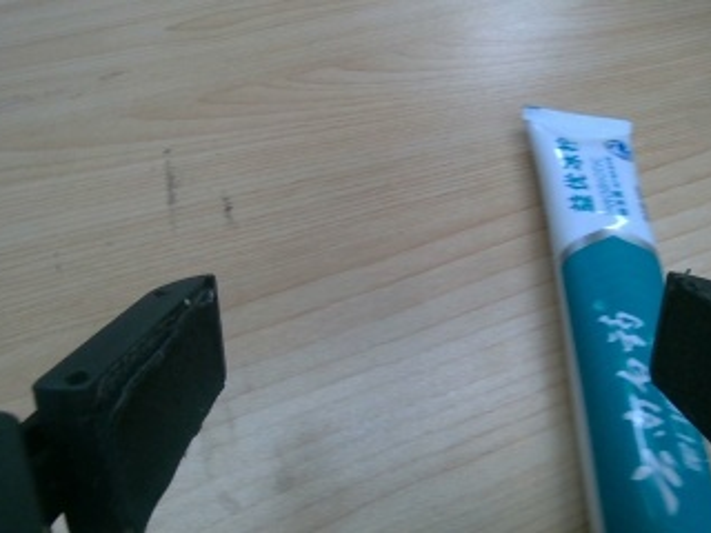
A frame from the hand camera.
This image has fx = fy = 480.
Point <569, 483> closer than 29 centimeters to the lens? yes
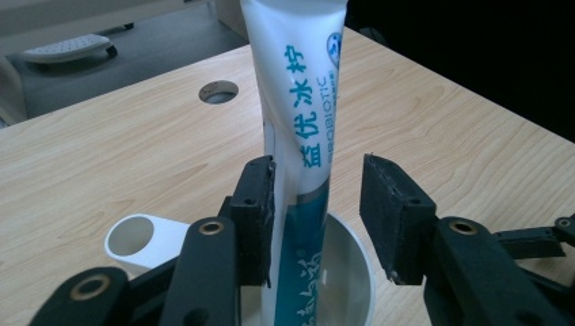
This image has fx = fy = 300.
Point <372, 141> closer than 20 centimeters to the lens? no
